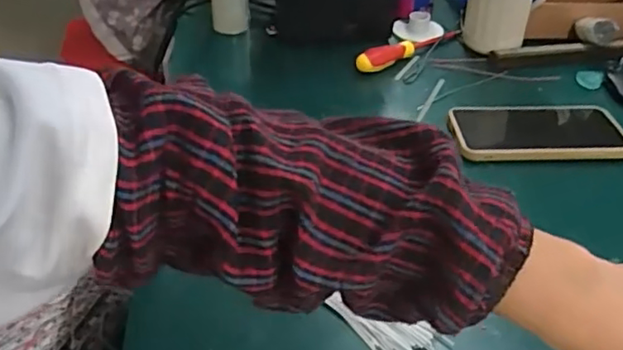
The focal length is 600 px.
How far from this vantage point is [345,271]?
27.1 centimetres

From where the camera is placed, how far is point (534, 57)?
0.699m

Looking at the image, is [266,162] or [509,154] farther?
[509,154]

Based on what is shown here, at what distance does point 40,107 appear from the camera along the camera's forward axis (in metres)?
0.234

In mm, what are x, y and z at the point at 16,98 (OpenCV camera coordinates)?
(-114, -30, 234)

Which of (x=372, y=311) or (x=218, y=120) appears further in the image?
(x=372, y=311)

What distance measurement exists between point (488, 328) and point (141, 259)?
249mm

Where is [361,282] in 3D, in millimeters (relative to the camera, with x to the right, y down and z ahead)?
(22, 47, 270)

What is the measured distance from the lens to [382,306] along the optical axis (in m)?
0.309

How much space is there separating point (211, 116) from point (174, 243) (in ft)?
0.261

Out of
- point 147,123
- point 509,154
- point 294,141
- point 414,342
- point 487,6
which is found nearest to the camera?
point 147,123

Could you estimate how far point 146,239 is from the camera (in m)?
0.268

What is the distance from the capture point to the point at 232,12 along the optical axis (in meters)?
0.719

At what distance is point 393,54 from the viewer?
0.691 metres

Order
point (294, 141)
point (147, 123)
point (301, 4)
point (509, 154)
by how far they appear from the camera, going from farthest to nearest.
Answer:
1. point (301, 4)
2. point (509, 154)
3. point (294, 141)
4. point (147, 123)

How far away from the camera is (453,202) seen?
0.261m

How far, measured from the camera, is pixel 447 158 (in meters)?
0.279

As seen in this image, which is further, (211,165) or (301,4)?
(301,4)

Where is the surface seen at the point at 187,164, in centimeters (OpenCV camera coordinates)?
(-5.4, -0.5, 26.5)

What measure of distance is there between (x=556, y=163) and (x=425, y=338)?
0.830 feet

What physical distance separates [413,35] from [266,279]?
0.542 meters

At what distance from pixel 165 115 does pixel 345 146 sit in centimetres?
8.5
